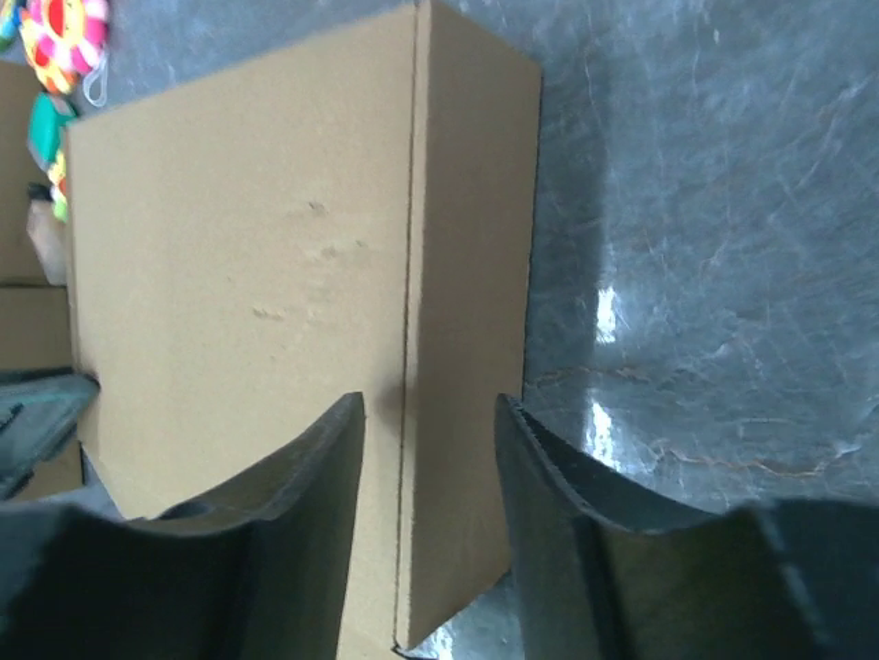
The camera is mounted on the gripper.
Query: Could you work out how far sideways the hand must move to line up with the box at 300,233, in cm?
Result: Roughly 4.2 centimetres left for the box at 300,233.
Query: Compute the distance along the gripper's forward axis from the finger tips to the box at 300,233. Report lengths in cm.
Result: I'd say 5.5 centimetres.
